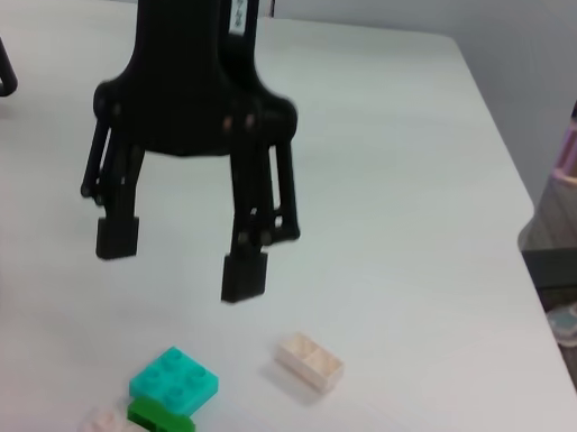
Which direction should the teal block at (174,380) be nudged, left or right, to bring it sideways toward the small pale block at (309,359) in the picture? right
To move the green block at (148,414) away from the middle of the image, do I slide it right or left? left
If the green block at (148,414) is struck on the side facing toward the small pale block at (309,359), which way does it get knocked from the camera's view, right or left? left
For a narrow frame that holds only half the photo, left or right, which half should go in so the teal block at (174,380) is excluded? right
